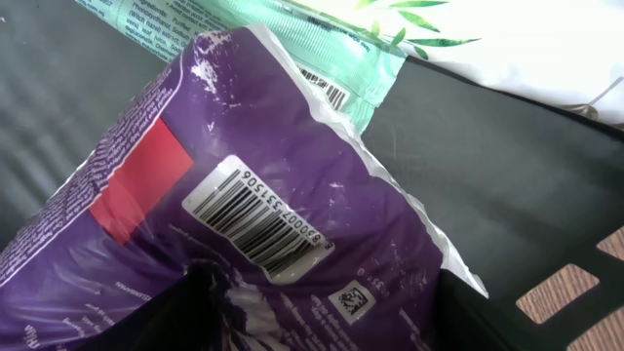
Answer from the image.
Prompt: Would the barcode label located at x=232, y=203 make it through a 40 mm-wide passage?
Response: Yep.

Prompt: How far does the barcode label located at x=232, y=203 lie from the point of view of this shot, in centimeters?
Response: 6.7 cm or so.

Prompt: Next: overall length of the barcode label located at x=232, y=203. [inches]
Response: That's around 1.2 in.

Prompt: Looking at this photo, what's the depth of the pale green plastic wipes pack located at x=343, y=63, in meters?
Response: About 0.125 m from the camera.

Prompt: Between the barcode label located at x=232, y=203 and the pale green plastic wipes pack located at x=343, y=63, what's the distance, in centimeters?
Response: roughly 8.2 cm

